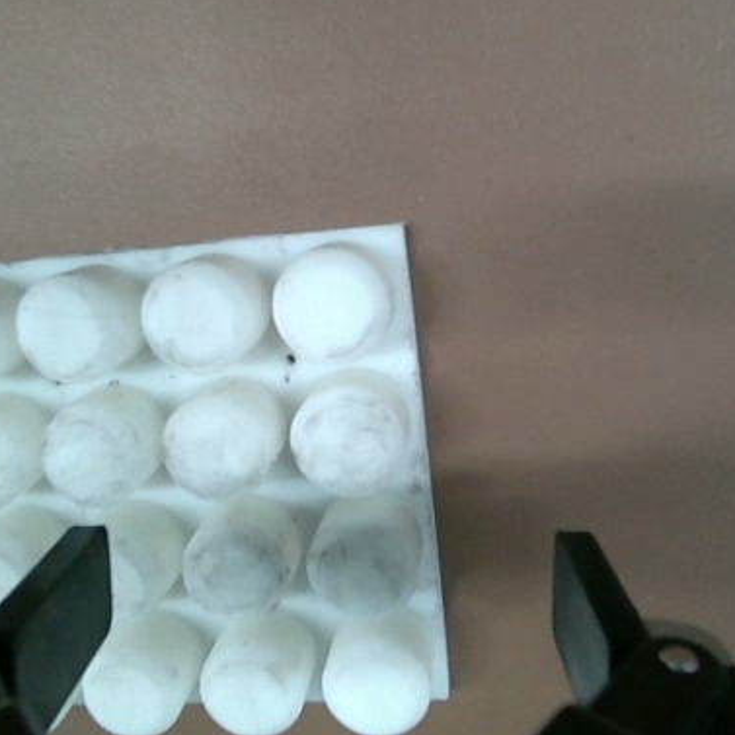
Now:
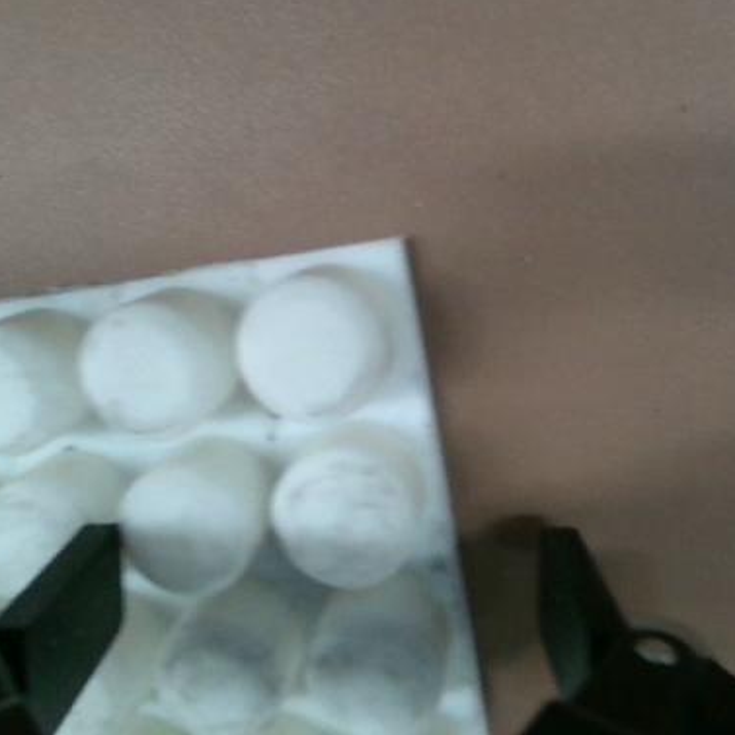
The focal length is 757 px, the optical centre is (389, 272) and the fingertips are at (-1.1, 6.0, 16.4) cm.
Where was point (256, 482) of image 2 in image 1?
[275, 413]
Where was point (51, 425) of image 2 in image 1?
[113, 358]
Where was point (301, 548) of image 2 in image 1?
[314, 462]
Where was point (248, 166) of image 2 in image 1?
[283, 159]
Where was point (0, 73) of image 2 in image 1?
[76, 64]
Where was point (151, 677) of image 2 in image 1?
[180, 567]
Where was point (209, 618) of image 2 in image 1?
[232, 521]
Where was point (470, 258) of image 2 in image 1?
[458, 244]
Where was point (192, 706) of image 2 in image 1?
[213, 591]
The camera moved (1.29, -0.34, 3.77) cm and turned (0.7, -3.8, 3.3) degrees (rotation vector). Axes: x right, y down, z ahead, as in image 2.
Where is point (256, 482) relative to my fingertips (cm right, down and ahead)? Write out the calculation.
Same point in image 1: (275, 413)
Lens distortion: small
Without the rotation = (275, 413) rotated by (-0.7, 3.8, -3.3) degrees = (334, 426)
Shift in x = 334 - 256 = 78 px
Pixels from centre = 334 - 389 = -55 px
Depth = (focal length · move right - pixels from centre · move ahead) / shift = (757 · 1.29 - (-55) · 3.77) / 78 = (976.53 - (-207.35)) / 78 = 1183.88 / 78 = 15.2 cm
Right of the camera = (x - centre x) · depth / focal length = (256 - 389) · 15.2 / 757 = -2.7 cm
Down from the camera = (y - centre y) · depth / focal length = (482 - 272) · 15.2 / 757 = 4.2 cm
From the fingertips = (right, down, depth) - fingertips = (-2.7, 4.2, 15.2) - (-1.1, 6.0, 16.4) = (-1.6, -1.8, -1.2) cm
Would closing now pinch that exact spot? no
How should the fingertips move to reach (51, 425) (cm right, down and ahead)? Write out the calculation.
Same point in image 1: (113, 358)
Lens distortion: small
Without the rotation = (113, 358) rotated by (-0.7, 3.8, -3.3) degrees = (174, 379)
Shift in x = 174 - 51 = 123 px
Pixels from centre = 174 - 389 = -215 px
Depth = (focal length · move right - pixels from centre · move ahead) / shift = (757 · 1.29 - (-215) · 3.77) / 123 = (976.53 - (-810.55)) / 123 = 1787.08 / 123 = 14.5 cm
Right of the camera = (x - centre x) · depth / focal length = (51 - 389) · 14.5 / 757 = -6.5 cm
Down from the camera = (y - centre y) · depth / focal length = (425 - 272) · 14.5 / 757 = 2.9 cm
From the fingertips = (right, down, depth) - fingertips = (-6.5, 2.9, 14.5) - (-1.1, 6.0, 16.4) = (-5.4, -3.1, -1.9) cm
Would closing now pinch that exact spot? no
